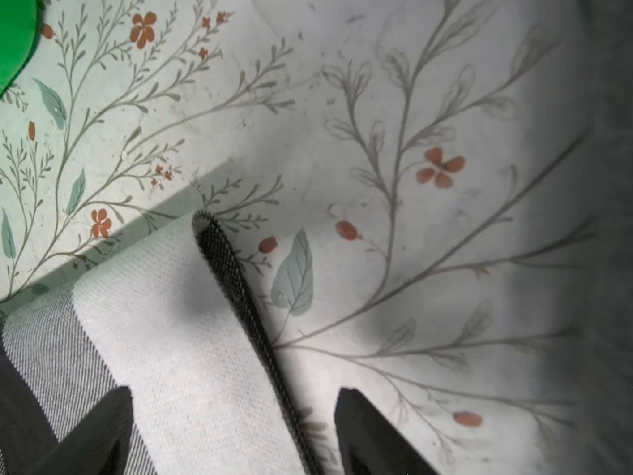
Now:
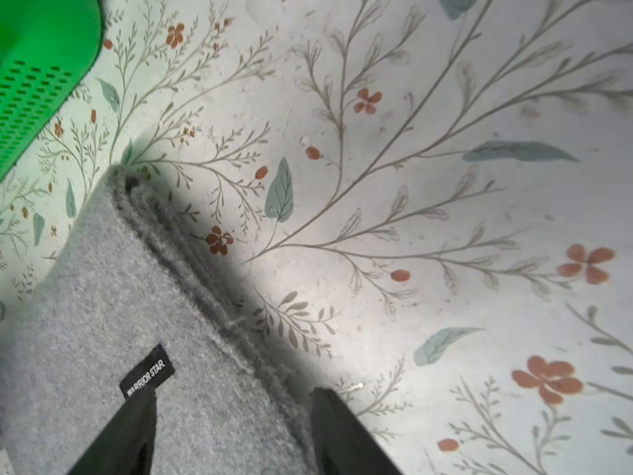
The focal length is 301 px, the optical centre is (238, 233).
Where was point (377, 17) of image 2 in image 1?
[467, 37]
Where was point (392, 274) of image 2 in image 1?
[457, 418]
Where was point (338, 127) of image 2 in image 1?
[389, 199]
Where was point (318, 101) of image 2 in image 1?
[359, 157]
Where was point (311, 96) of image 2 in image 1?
[349, 147]
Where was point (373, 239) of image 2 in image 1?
[431, 365]
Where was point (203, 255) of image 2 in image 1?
hidden
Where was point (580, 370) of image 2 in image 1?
out of view
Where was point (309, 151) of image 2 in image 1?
[341, 226]
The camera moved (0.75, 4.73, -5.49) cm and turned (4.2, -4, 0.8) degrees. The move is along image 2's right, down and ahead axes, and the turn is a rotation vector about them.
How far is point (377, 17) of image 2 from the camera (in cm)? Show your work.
In image 1: (467, 37)
Lens distortion: small, but non-square pixels can throw off triangulation
Depth ≈ 14.3 cm
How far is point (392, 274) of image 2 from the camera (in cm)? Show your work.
In image 1: (457, 418)
Lens distortion: small, but non-square pixels can throw off triangulation
Depth ≈ 15.0 cm
